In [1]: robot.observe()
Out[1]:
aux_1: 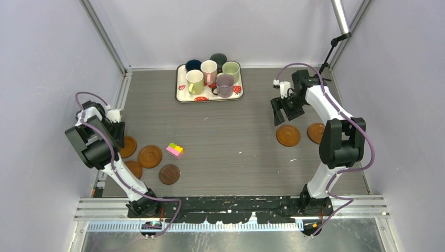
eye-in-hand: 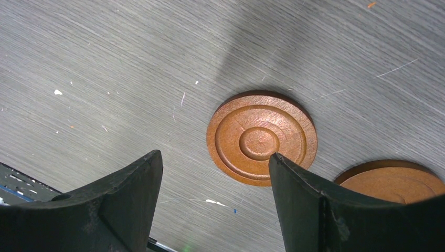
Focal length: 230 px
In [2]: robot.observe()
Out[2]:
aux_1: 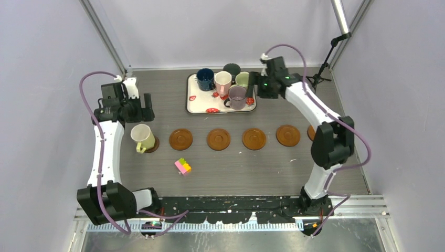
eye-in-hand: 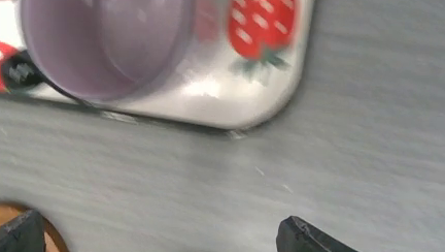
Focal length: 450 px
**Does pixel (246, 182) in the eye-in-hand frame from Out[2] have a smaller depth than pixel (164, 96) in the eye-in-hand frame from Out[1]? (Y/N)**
N

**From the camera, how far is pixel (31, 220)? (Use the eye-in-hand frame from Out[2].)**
13.0 cm

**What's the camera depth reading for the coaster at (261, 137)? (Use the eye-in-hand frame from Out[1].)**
22.7 cm

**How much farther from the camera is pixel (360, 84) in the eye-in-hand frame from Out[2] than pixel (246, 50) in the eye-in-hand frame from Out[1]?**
8.1 cm

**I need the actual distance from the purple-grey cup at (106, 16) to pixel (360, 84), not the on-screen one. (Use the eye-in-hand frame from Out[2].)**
16.6 cm

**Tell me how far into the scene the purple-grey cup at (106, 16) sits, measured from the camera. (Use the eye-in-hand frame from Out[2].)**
29.7 cm

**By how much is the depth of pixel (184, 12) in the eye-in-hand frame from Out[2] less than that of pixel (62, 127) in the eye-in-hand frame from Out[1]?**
8.6 cm

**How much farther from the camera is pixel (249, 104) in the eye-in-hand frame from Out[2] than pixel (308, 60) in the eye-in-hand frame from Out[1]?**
9.7 cm

